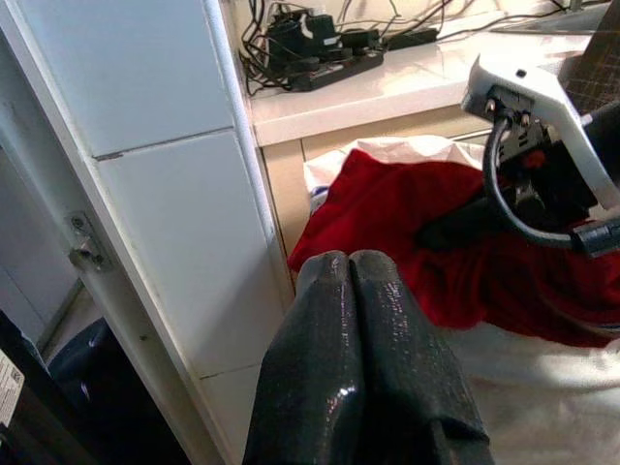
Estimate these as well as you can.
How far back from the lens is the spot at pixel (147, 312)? 15.4 inches
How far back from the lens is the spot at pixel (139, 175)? 12.7 inches
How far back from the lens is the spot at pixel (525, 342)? 10.5 inches
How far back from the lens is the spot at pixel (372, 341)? 2.5 inches
